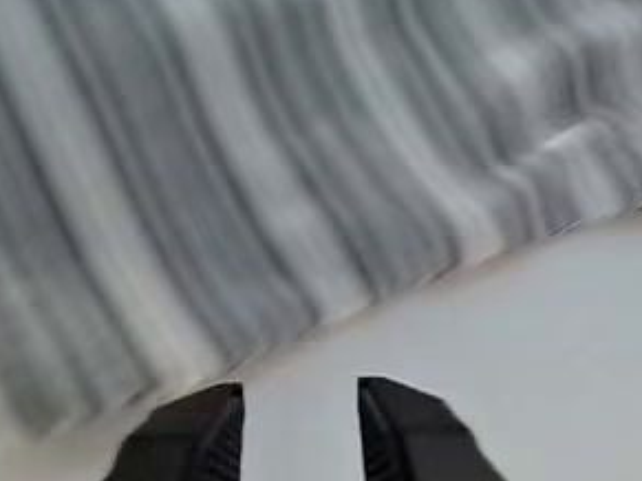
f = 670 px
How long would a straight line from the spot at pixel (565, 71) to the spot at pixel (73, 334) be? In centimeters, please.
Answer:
15.4
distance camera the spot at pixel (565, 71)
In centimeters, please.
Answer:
20.2
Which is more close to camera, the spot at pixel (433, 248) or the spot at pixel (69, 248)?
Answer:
spot at pixel (69, 248)
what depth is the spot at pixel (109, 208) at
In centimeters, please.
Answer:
15.5
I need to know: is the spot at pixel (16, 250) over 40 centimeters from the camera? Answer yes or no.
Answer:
no
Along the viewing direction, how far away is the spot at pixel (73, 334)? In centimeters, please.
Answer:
14.5
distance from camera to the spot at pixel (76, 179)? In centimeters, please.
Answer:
15.5
